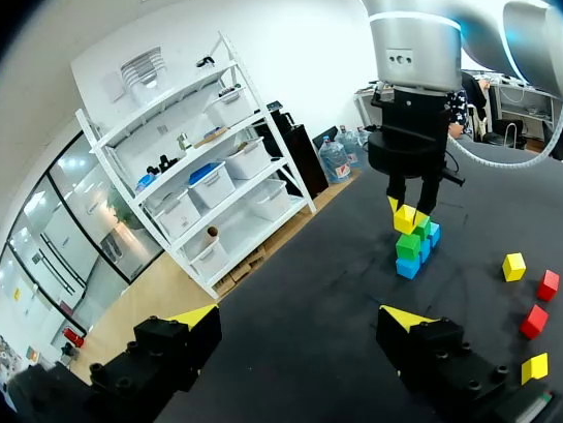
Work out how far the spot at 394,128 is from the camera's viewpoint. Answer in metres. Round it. About 0.2 meters
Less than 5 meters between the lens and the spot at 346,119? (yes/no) Yes
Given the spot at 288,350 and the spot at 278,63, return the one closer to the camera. The spot at 288,350
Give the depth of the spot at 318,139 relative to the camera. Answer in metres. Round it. About 2.3 meters
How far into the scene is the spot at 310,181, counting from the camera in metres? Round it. About 2.0 meters
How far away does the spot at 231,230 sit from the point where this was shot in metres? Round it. About 1.9 meters
